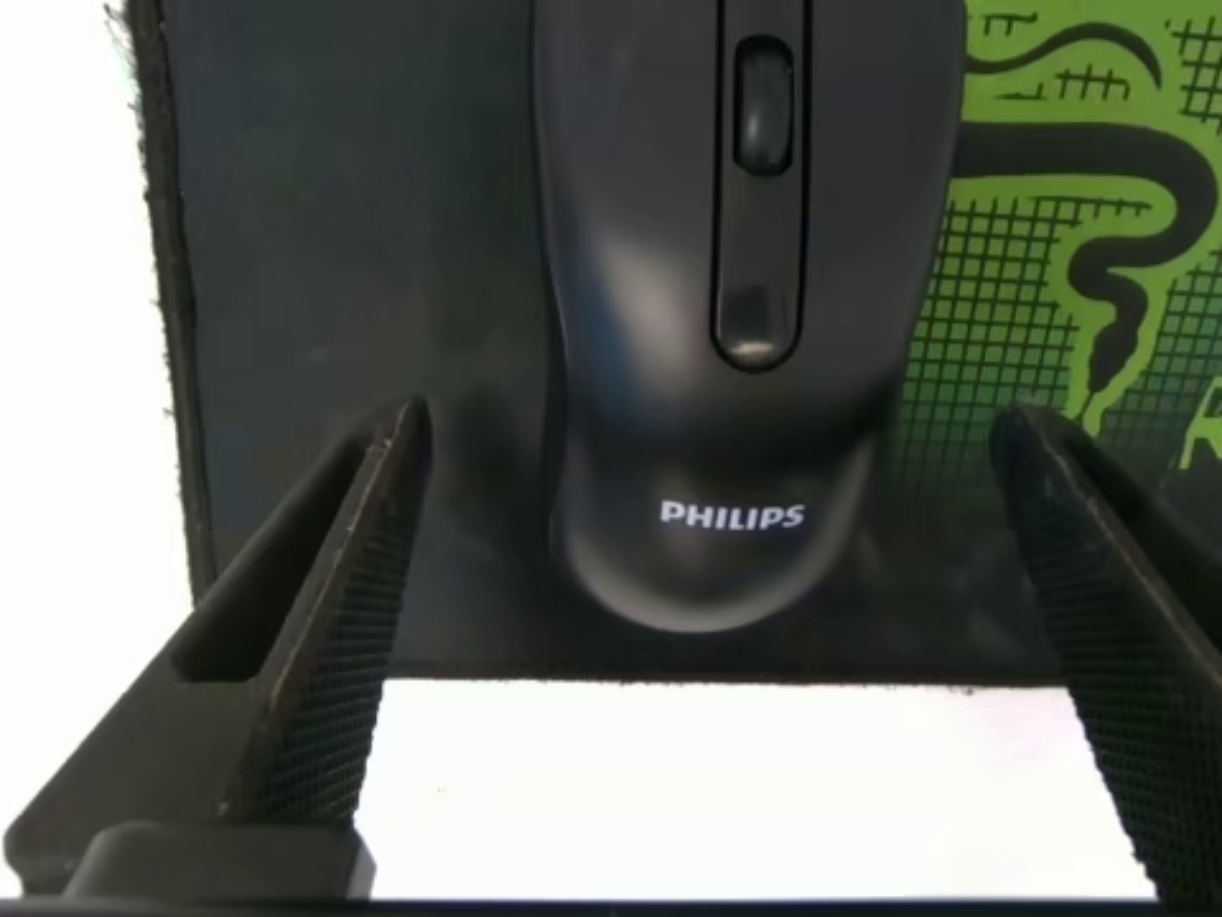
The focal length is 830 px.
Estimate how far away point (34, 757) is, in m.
0.159
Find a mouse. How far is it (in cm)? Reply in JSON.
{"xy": [742, 281], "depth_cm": 9.8}
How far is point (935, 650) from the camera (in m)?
0.168
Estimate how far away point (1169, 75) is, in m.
0.132
